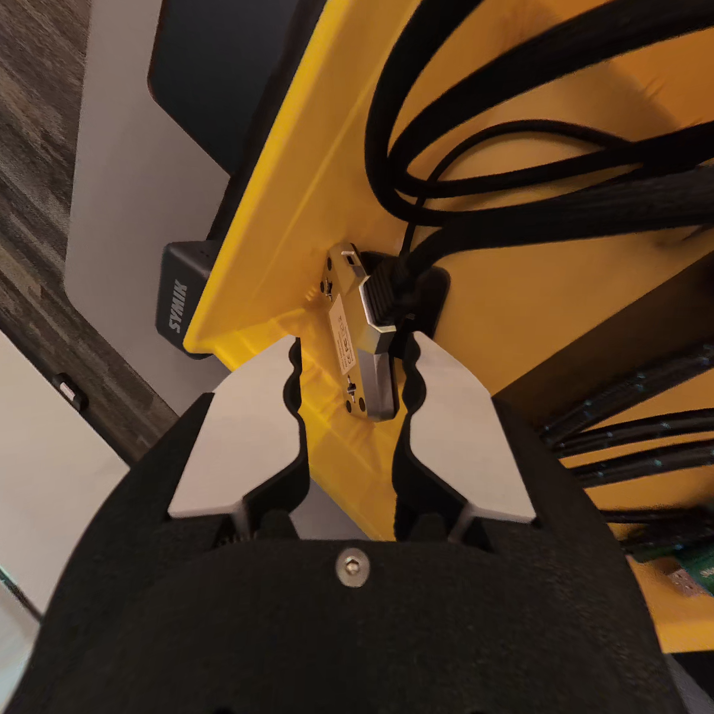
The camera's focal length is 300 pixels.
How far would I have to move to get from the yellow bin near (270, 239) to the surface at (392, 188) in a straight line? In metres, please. 0.054 metres
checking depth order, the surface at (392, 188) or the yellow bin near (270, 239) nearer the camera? The surface at (392, 188)
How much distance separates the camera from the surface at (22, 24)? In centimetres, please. 116.3 centimetres
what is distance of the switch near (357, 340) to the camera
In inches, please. 5.7 inches
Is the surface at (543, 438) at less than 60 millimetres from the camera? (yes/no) No
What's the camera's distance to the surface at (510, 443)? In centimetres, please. 7.7 centimetres
